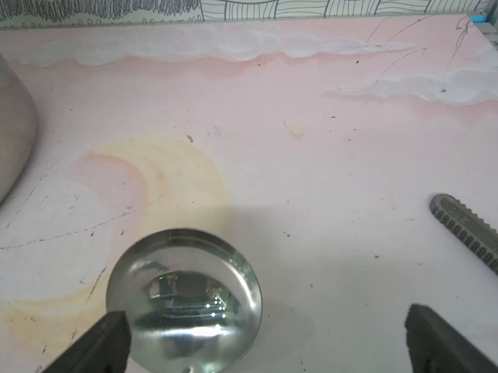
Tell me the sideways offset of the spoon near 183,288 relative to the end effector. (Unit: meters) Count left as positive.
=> 0.038
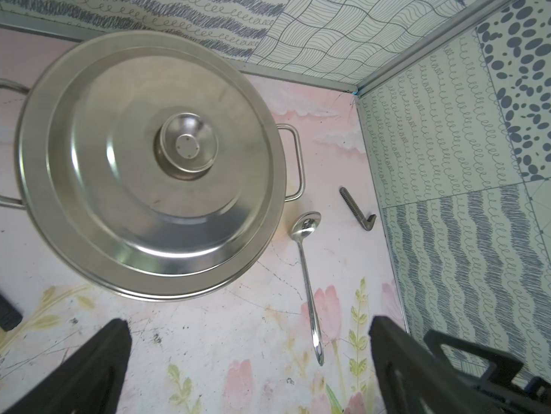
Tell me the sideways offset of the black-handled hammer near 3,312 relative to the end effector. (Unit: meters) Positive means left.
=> 0.284
